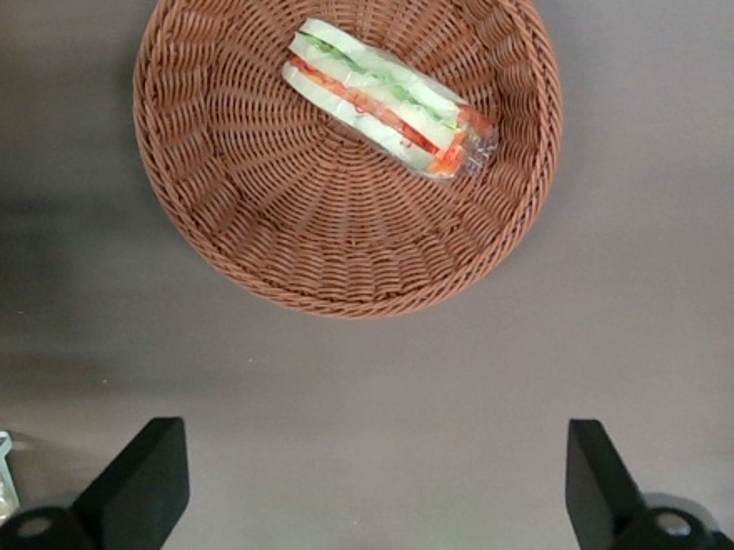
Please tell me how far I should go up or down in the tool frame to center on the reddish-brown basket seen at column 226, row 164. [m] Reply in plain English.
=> Just 0.040 metres up.
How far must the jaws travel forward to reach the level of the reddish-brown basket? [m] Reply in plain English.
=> The reddish-brown basket is 0.345 metres ahead.
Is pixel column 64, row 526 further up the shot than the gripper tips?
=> No.
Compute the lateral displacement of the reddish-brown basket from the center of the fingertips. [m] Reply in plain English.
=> 0.142 metres to the left, more or less.
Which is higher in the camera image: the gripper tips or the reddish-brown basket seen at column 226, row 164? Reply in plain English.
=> In the camera image, the reddish-brown basket seen at column 226, row 164 appears higher than the gripper tips.
